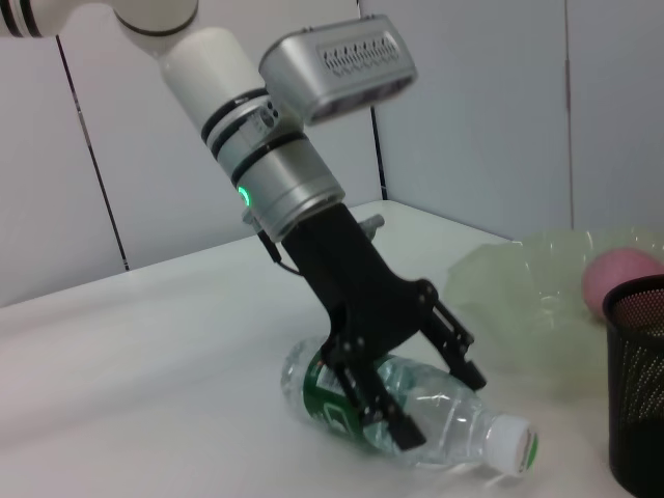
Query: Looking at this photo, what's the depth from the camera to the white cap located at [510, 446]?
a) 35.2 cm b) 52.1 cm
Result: a) 35.2 cm
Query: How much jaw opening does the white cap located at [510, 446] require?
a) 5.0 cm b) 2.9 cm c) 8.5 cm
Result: b) 2.9 cm
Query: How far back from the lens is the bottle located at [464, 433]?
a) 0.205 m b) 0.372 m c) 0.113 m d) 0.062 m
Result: b) 0.372 m
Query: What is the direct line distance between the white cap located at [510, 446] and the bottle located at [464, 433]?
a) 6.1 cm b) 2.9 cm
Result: b) 2.9 cm
